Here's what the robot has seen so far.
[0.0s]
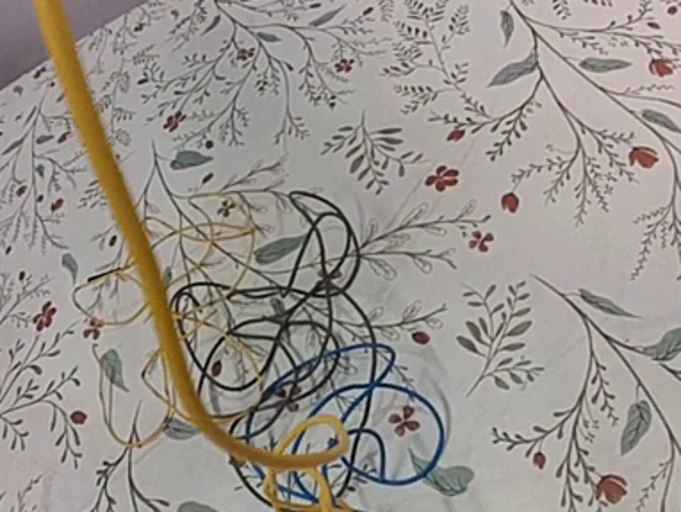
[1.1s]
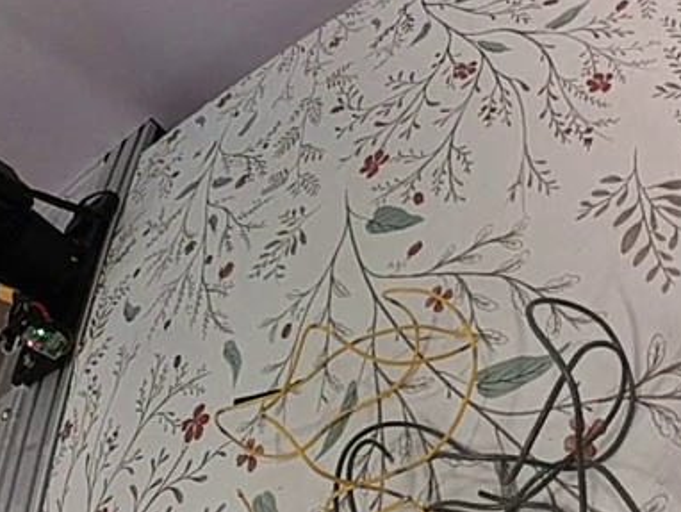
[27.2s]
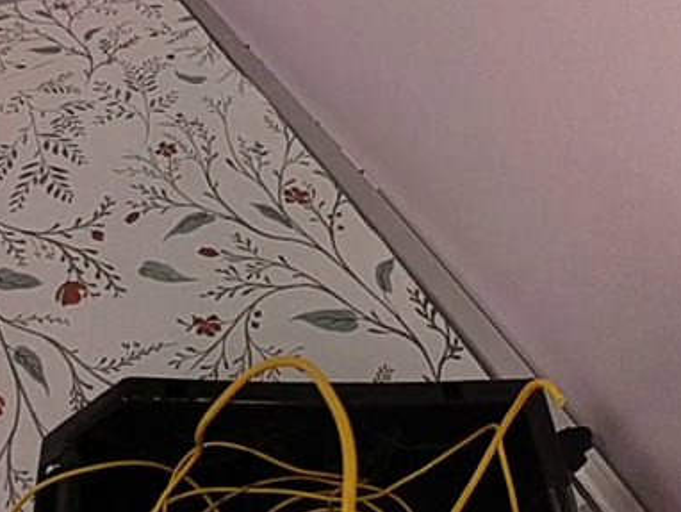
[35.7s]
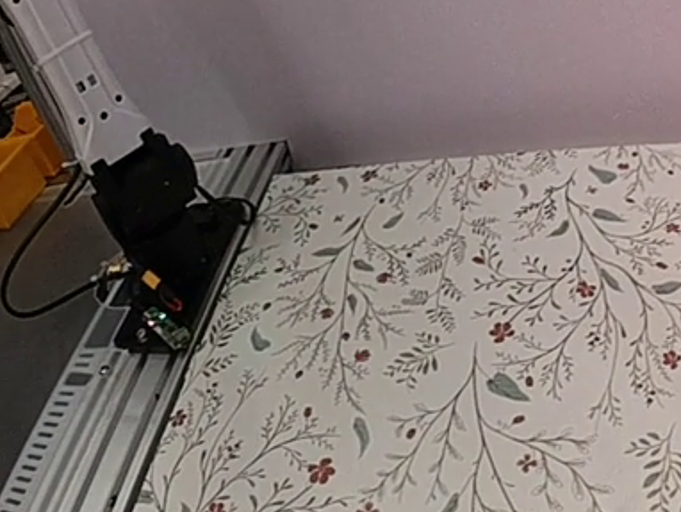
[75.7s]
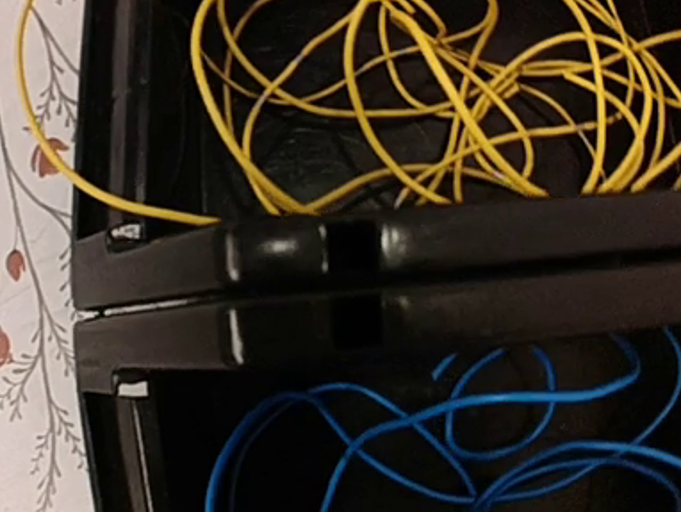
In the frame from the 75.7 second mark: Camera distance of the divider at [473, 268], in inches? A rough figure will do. Approximately 3 inches
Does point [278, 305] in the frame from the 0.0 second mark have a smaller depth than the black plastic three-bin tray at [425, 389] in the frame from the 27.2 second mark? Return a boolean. False
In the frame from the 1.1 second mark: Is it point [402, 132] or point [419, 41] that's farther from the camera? Point [419, 41]
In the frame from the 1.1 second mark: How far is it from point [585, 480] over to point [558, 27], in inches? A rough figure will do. Approximately 9 inches
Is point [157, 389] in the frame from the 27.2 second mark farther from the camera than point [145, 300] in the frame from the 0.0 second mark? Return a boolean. False
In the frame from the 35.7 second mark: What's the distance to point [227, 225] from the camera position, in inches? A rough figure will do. Approximately 24 inches
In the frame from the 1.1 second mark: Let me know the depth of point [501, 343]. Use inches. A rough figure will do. Approximately 8 inches
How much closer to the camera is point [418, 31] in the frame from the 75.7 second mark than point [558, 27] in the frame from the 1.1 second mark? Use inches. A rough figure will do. 6 inches
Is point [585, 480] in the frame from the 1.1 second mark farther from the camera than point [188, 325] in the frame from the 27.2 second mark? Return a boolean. False
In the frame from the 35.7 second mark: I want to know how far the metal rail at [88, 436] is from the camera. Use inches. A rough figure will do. Approximately 18 inches
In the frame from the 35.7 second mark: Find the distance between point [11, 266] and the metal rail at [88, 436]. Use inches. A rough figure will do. Approximately 12 inches
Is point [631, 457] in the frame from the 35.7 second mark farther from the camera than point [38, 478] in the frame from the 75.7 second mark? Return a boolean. True
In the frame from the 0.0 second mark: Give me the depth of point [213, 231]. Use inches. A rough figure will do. Approximately 13 inches
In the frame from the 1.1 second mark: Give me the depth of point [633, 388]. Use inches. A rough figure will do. Approximately 7 inches
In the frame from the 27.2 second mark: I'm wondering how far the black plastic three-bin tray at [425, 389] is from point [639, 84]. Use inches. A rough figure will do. Approximately 6 inches
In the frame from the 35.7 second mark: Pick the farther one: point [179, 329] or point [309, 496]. Point [179, 329]
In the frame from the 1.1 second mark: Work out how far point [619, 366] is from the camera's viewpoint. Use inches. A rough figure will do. Approximately 7 inches
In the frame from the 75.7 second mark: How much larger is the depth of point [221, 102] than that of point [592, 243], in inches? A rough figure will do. Approximately 3 inches
